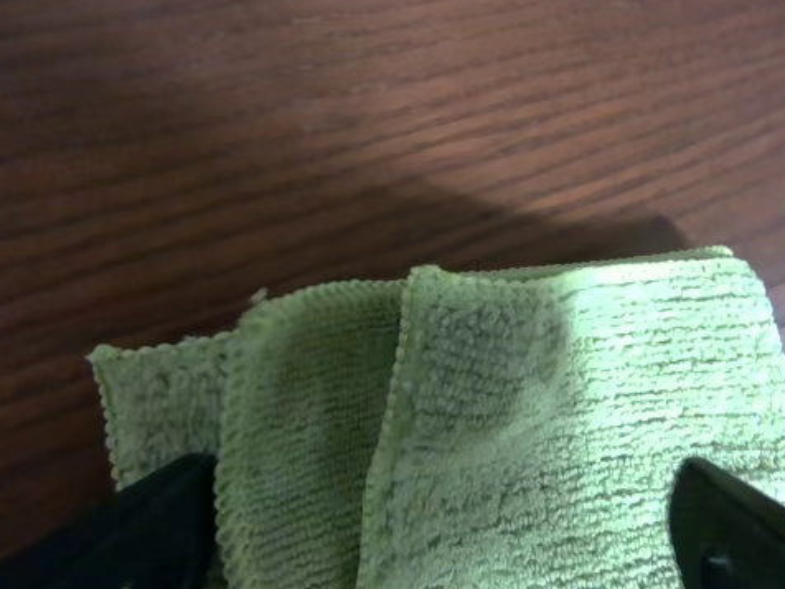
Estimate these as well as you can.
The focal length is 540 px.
Tell me the distance between the camera and the green cloth near (452, 421).
4in
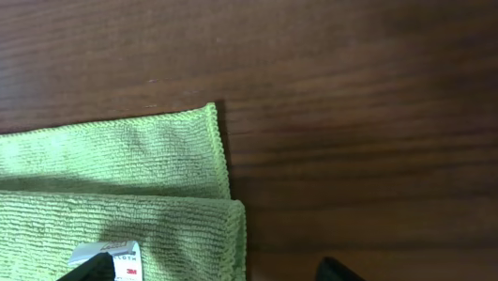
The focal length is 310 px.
Tell me the distance between the camera and the small white tag near (124, 250).
4in
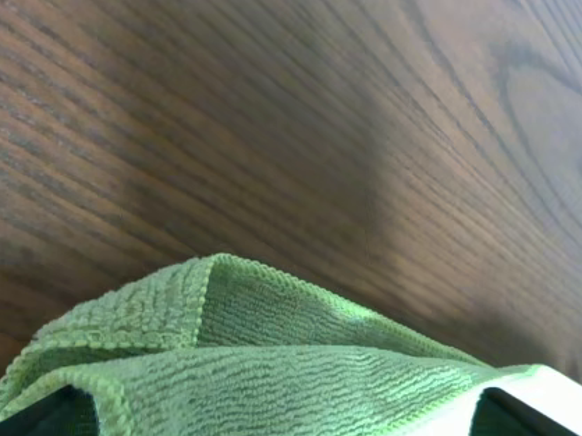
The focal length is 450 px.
Tell me the distance between the camera and the green cloth near (268, 392).
4in
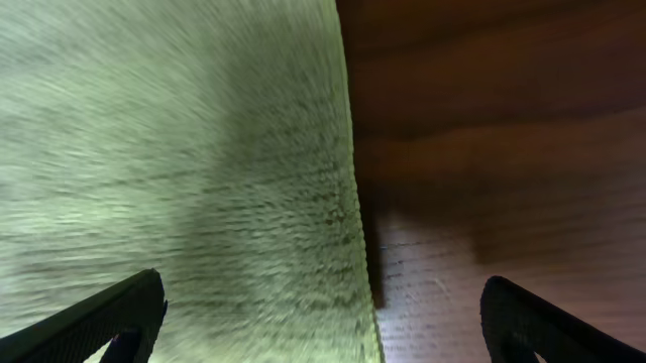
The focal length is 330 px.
Tell me the distance between the camera and the green cloth near (178, 171).
5in
